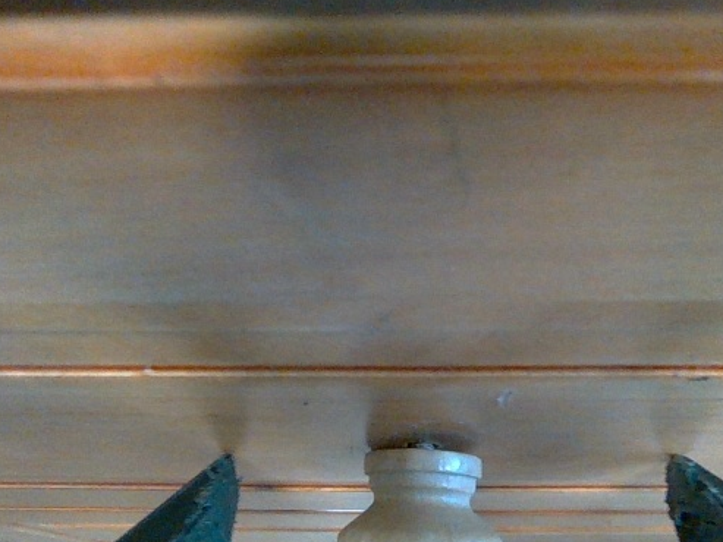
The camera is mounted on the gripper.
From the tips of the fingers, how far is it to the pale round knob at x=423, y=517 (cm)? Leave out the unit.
1.4

